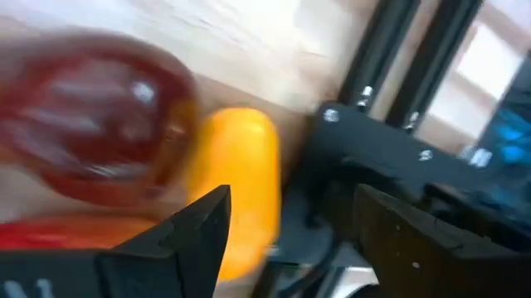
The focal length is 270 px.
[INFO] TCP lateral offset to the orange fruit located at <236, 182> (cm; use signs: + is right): -3
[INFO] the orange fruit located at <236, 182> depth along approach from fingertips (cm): 4
